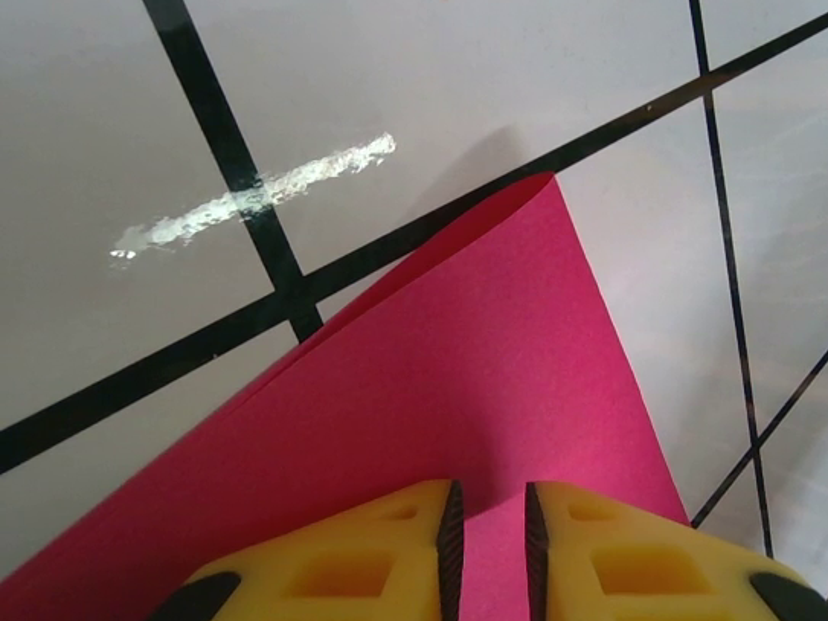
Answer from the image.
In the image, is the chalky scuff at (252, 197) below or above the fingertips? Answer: Above
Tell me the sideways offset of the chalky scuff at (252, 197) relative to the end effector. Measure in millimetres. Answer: Left 29 mm
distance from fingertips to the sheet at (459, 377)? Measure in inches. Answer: Approximately 0.9 in
